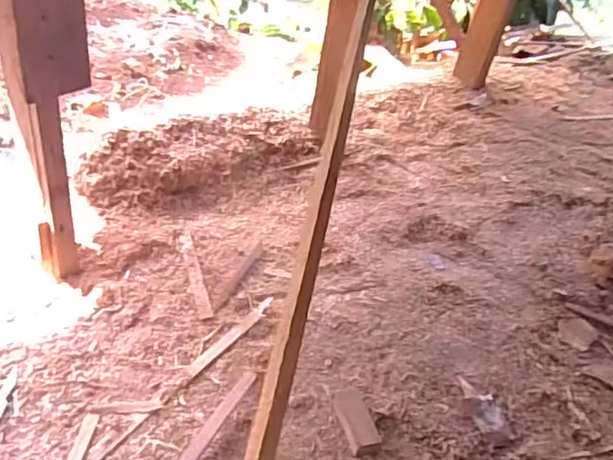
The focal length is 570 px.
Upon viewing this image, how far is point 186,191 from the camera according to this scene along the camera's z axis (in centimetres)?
140.1

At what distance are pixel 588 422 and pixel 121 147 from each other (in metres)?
1.11

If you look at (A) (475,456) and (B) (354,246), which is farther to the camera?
(B) (354,246)

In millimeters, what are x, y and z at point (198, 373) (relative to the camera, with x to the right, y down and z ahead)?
(-192, 255, 1010)

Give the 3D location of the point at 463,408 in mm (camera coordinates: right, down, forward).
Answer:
(274, 313, 1016)

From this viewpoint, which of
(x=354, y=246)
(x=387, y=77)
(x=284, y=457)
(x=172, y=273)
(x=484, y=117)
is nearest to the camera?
(x=284, y=457)

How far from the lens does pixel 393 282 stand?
4.225 ft

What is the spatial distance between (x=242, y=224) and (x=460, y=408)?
66.5cm

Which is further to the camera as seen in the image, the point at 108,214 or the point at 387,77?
the point at 387,77

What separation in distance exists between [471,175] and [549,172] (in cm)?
23.5

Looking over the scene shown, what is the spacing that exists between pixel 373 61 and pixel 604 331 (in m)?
1.51

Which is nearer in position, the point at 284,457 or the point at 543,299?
the point at 284,457

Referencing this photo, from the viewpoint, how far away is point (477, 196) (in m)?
1.64

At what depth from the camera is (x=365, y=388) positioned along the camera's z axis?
1.01 meters

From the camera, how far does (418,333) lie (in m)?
1.16

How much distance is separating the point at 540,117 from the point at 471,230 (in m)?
0.85

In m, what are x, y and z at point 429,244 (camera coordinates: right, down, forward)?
(0.309, 0.036, 1.457)

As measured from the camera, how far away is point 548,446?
0.98m

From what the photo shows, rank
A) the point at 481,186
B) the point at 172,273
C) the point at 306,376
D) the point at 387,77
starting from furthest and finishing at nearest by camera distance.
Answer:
the point at 387,77 → the point at 481,186 → the point at 172,273 → the point at 306,376

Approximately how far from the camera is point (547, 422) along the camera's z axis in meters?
1.02

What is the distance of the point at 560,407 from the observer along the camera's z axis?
1055 mm

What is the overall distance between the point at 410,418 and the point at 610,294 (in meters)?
0.63

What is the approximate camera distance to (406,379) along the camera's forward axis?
3.409ft
